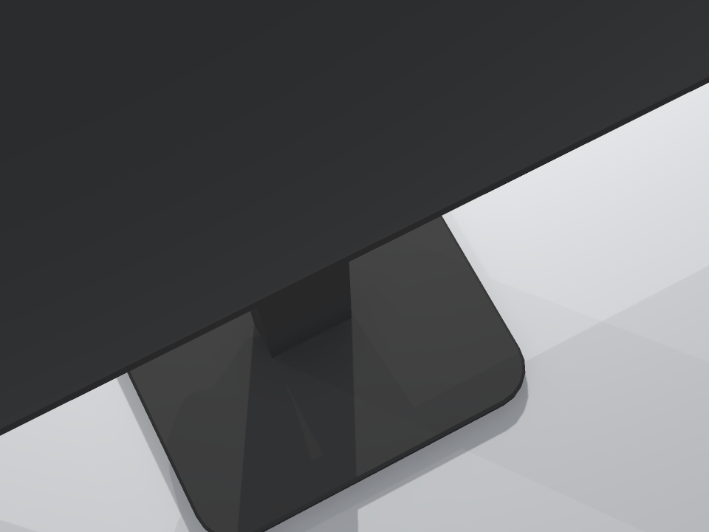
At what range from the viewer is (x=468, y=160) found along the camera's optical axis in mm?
594

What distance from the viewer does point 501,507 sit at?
0.743 metres

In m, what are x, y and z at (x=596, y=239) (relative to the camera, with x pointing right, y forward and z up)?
(0.155, 0.798, 0.017)

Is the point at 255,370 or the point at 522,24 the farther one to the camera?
the point at 255,370

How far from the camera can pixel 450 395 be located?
0.756m

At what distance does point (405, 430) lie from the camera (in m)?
0.749

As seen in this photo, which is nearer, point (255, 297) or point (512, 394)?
point (255, 297)

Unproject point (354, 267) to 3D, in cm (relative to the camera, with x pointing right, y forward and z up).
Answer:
(0.0, 78.3, -0.1)

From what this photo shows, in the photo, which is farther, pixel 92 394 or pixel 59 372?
pixel 92 394

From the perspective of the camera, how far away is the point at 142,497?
2.454 feet

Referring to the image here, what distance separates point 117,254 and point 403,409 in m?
0.304

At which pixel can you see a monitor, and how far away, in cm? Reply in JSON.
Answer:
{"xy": [277, 189], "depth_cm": 51.2}

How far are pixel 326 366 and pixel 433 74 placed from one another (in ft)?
1.021

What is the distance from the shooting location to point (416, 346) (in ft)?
2.514

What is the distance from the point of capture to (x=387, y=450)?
745 millimetres

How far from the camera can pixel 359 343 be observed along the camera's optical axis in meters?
0.767

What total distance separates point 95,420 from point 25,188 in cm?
37.7

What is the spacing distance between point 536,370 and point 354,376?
113mm
